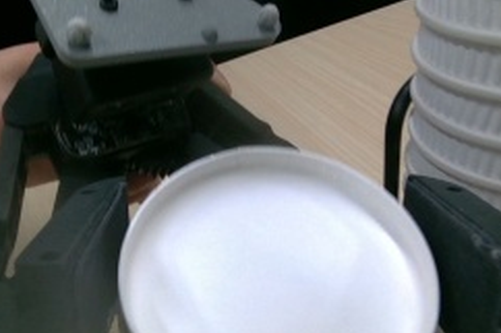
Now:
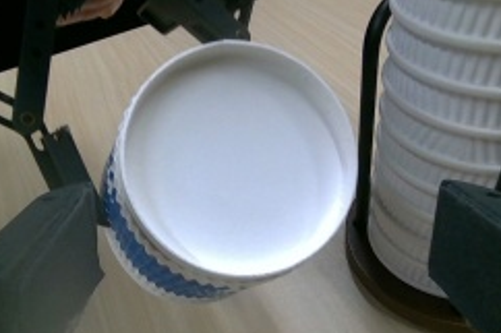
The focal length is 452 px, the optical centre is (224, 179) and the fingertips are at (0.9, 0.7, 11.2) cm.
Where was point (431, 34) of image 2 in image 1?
[457, 131]
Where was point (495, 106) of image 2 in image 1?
out of view
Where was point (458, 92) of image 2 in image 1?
[490, 186]
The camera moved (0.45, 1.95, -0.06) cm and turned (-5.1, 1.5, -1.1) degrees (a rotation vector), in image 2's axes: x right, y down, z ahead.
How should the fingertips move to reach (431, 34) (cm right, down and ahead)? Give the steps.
Same point in image 1: (457, 131)
Lens distortion: small
With the camera's turn undone = (457, 131) rotated by (5.1, -1.5, 1.1) degrees = (446, 95)
Parallax in y = 95 - 34 = 61 px
Pixels from centre = 95 - 179 = -84 px
Depth = (focal length · move down - pixels from centre · move ahead) / parallax = (452 · 1.95 - (-84) · (-0.06)) / 61 = (881.4 - 5.04) / 61 = 876.36 / 61 = 14.4 cm
Right of the camera = (x - centre x) · depth / focal length = (431 - 224) · 14.4 / 452 = 6.6 cm
Down from the camera = (y - centre y) · depth / focal length = (34 - 179) · 14.4 / 452 = -4.6 cm
From the fingertips = (right, down, depth) - fingertips = (6.6, -4.6, 14.4) - (0.9, 0.7, 11.2) = (5.7, -5.3, 3.2) cm
Between the fingers? no
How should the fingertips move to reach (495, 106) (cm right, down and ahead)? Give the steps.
Same point in image 1: out of view, so can't triangulate
Estimated depth ≈ 13.9 cm
Right of the camera = (x - centre x) · depth / focal length = (495 - 224) · 13.9 / 452 = 8.3 cm
Down from the camera = (y - centre y) · depth / focal length = (106 - 179) · 13.9 / 452 = -2.2 cm
From the fingertips = (right, down, depth) - fingertips = (8.3, -2.2, 13.9) - (0.9, 0.7, 11.2) = (7.4, -2.9, 2.7) cm
Between the fingers? no
